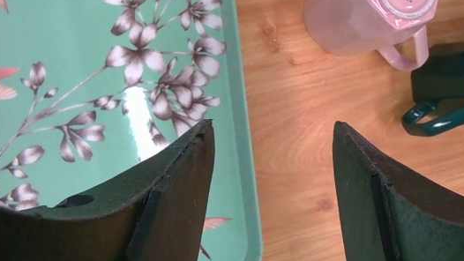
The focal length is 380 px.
The arm's lateral step to align the jaws with the pink mug located at (371,0) is 2.7 in to the right.
The lateral move that lines the hand up with the green tray located at (78,145) is 6.4 in to the left.
In the gripper's forward direction, the gap from the tips to the pink mug located at (371,0) measures 5.2 in.
Along the camera's viewing axis, the green tray located at (78,145) is 12.3 in out.
